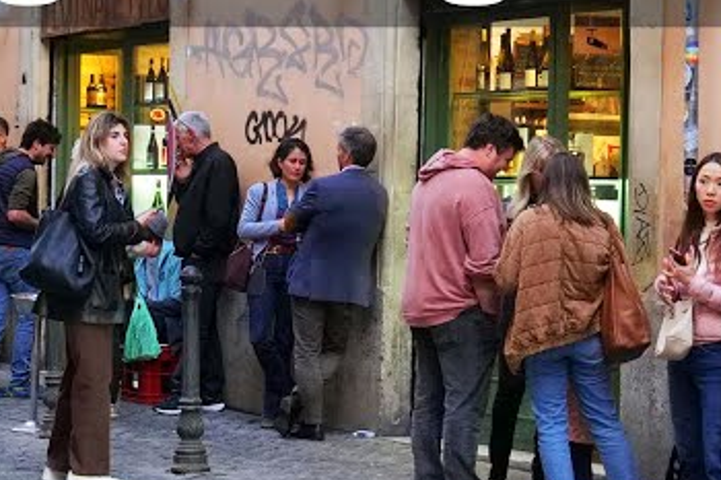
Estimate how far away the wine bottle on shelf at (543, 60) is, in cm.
1047.7
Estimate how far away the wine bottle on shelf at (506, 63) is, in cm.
1074.2
